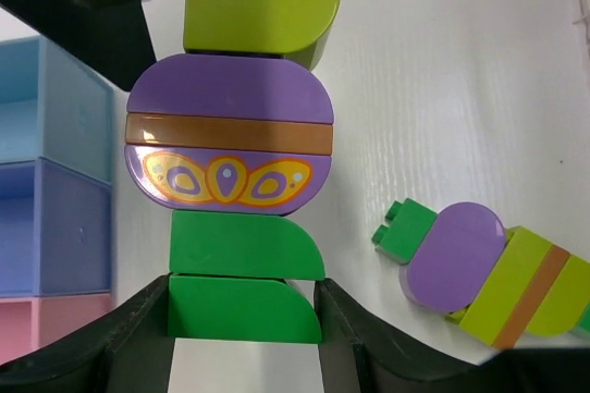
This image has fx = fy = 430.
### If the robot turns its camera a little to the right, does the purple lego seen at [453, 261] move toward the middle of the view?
Yes

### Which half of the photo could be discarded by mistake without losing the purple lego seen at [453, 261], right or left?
Left

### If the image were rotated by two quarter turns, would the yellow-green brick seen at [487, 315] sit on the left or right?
Left

